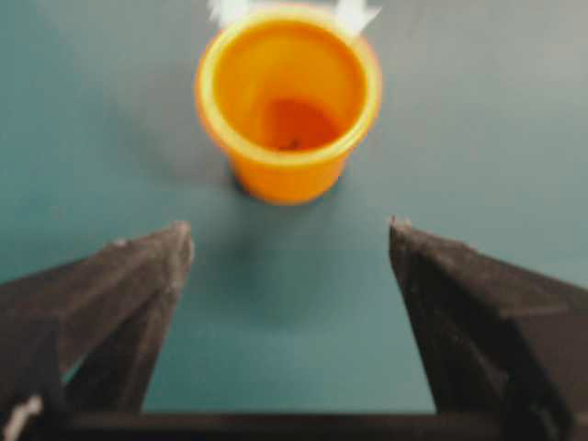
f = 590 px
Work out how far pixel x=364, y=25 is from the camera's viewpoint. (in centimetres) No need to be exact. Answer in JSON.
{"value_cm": 25}
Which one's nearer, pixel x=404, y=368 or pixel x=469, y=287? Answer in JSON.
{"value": "pixel x=469, y=287"}
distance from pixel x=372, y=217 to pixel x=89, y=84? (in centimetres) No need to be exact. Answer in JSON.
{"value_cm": 13}
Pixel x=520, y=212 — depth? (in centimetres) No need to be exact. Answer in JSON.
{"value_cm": 22}
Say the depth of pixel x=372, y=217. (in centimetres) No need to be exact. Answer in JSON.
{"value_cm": 22}
